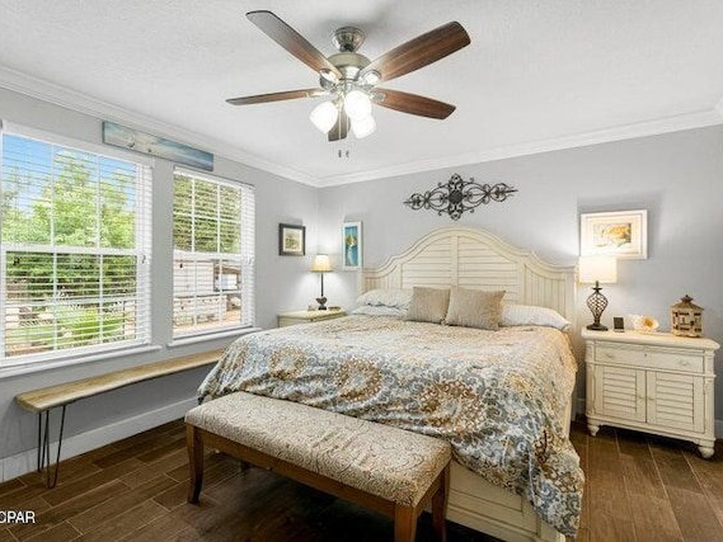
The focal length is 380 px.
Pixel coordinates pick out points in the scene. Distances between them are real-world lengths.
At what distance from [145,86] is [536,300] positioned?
3.62m

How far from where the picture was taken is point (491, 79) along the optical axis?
2.47 m

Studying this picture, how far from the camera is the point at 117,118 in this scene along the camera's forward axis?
2.86 meters

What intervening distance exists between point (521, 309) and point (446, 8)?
2448 millimetres

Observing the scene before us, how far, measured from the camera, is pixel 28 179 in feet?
8.04

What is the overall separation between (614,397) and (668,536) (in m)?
1.24

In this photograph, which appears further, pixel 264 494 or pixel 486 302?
pixel 486 302

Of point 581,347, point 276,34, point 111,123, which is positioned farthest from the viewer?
point 581,347

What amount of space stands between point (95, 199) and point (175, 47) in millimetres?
1408

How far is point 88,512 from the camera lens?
1998 millimetres

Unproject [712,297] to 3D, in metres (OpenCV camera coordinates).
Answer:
(2.72, 0.21, 3.07)

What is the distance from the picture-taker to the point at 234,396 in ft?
7.53

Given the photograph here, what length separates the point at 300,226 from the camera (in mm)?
4744

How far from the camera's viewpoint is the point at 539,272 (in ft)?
12.0

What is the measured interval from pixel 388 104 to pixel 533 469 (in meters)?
1.93

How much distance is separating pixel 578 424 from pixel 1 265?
442 cm

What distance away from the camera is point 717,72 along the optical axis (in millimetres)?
2460

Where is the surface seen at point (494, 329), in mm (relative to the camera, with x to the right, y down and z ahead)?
(1088, 479, 3179)

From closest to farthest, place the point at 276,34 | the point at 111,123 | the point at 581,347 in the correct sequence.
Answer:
1. the point at 276,34
2. the point at 111,123
3. the point at 581,347

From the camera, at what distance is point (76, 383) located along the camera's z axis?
256 cm

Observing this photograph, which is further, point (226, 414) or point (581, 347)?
point (581, 347)

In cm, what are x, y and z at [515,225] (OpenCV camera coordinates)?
(152, -46, 387)
